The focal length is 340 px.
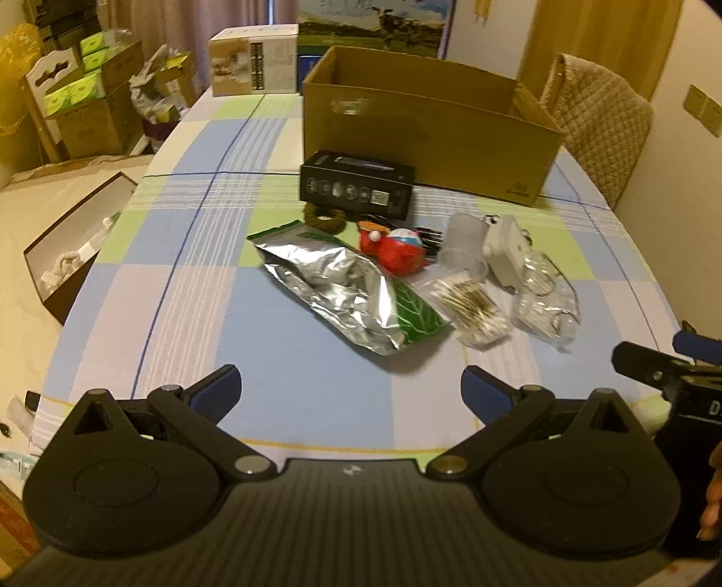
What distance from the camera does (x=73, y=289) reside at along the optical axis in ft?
1.581

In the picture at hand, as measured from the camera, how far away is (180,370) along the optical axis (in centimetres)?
25.8

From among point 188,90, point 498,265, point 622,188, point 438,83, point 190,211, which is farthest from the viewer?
point 188,90

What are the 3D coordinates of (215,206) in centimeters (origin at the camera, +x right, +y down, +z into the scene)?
(-17.1, -10.1, 38.9)

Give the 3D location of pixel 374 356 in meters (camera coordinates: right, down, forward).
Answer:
(0.019, 0.059, 0.284)

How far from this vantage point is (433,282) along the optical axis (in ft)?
1.058

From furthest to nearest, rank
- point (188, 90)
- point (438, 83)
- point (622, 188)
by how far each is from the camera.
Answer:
point (188, 90)
point (622, 188)
point (438, 83)

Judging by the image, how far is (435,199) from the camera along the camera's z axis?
0.429 meters

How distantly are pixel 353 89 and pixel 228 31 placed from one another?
1.523 ft

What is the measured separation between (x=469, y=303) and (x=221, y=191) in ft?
1.089

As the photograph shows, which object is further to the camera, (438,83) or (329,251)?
(438,83)

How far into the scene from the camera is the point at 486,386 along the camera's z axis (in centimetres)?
11.5

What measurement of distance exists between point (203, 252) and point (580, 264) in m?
0.469

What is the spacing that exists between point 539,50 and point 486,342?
0.827 m

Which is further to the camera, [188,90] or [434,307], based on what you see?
[188,90]

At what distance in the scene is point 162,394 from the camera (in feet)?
0.277

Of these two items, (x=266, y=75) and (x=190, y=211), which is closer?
(x=190, y=211)

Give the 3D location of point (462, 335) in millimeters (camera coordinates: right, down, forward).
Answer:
(103, 45, 301)

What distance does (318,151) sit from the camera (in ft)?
1.331

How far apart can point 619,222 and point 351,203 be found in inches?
19.31

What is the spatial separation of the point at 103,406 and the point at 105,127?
1.280 m

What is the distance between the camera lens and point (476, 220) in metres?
0.365

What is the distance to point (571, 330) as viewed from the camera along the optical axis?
1.013 ft
